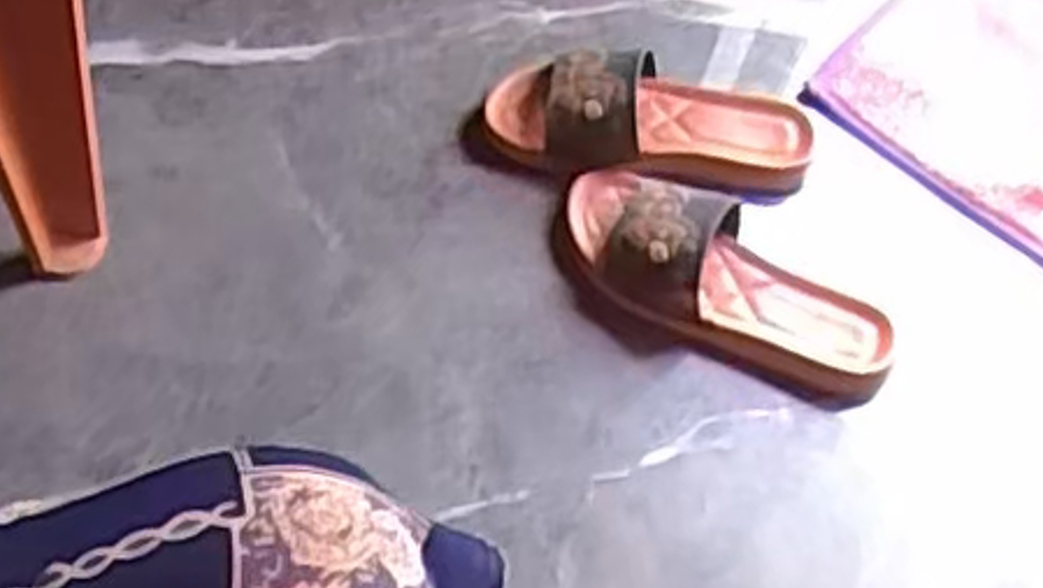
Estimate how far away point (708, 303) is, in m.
0.872
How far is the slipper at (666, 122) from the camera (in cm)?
96.1
